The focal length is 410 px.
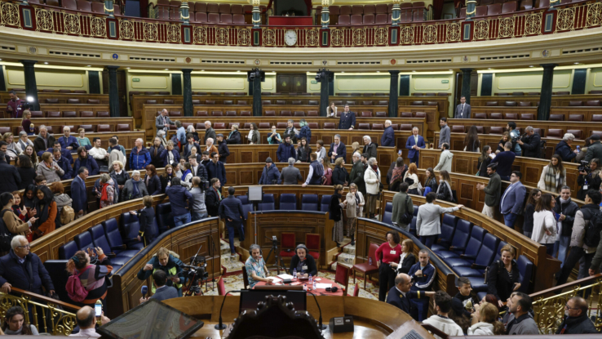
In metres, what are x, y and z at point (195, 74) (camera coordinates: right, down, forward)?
(-4.42, -3.96, 17.20)

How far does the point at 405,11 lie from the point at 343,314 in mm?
15765

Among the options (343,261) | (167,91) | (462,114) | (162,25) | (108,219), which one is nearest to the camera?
(108,219)

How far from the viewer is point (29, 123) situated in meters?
9.05

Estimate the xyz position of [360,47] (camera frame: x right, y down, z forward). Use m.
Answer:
(2.08, -4.27, 14.40)

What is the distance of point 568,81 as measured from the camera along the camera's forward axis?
46.2 ft

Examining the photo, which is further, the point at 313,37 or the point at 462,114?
the point at 313,37

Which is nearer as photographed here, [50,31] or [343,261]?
[343,261]

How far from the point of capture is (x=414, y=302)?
4.74m

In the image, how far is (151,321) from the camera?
234 cm

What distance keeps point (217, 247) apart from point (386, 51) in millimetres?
9672

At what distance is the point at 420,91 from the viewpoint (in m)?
16.8

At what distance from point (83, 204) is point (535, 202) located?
7089mm

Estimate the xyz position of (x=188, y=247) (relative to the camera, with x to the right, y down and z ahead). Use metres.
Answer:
(-1.91, 1.32, 6.99)

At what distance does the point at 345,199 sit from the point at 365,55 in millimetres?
7658

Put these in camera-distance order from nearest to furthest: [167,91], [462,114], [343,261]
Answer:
[343,261] → [462,114] → [167,91]

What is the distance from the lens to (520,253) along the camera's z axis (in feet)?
17.1

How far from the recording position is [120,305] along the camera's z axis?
16.6ft

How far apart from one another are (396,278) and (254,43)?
12003 millimetres

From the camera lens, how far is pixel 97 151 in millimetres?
8368

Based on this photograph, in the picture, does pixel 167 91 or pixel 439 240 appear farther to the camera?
pixel 167 91

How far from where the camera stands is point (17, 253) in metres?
4.16

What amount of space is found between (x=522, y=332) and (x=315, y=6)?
16.2 metres
